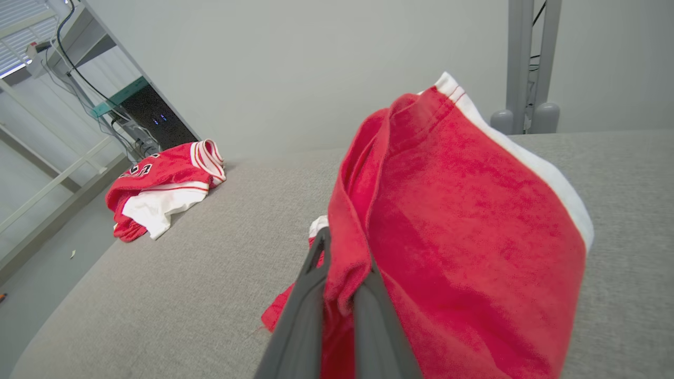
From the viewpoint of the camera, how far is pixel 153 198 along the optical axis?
0.424 m

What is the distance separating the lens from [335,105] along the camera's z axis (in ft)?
2.087

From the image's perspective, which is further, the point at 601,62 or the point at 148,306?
the point at 601,62

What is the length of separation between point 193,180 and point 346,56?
15.33 inches

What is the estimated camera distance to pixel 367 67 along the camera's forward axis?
53.2 centimetres

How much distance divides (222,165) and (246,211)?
0.188 meters

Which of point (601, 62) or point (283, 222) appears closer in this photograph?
point (283, 222)

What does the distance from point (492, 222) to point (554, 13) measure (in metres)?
0.438

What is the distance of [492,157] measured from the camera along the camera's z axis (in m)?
0.160

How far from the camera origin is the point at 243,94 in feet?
2.379

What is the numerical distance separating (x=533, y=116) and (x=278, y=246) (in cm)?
53.1

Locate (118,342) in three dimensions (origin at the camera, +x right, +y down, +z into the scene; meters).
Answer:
(-0.229, 0.138, 0.264)

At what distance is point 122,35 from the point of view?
2.339ft

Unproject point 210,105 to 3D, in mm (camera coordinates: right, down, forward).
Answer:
(-396, -335, 812)

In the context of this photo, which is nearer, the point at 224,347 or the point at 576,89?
the point at 224,347

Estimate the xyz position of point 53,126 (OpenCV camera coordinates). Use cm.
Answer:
(-205.9, -62.4, 178.9)

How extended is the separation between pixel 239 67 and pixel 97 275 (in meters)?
0.551

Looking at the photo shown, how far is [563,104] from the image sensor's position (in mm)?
449

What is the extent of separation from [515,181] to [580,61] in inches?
16.95

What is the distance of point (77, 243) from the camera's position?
63.04 inches

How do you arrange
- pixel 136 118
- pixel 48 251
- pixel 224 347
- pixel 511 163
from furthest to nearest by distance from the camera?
pixel 48 251 → pixel 136 118 → pixel 224 347 → pixel 511 163

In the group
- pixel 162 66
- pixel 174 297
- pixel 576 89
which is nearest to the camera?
pixel 174 297

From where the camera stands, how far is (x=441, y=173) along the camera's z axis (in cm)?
16.3
